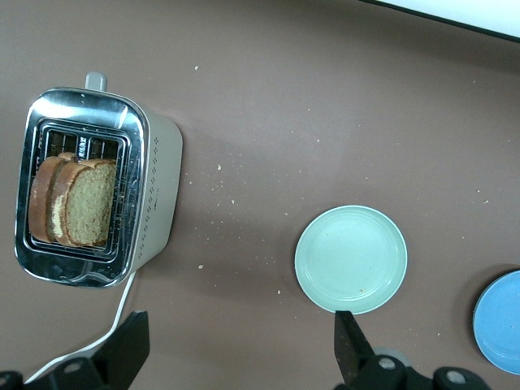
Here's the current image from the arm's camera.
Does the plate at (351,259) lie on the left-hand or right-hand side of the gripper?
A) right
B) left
A
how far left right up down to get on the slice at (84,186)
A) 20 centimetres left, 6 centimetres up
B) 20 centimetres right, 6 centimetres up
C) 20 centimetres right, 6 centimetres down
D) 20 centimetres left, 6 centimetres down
A
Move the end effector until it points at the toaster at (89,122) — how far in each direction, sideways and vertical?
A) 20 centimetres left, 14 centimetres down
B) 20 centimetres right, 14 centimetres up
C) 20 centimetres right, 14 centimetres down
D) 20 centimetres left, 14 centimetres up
D
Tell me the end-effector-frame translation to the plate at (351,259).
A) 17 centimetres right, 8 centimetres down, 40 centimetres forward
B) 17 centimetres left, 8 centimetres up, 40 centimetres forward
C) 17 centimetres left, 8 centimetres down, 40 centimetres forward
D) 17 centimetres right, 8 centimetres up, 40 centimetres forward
A
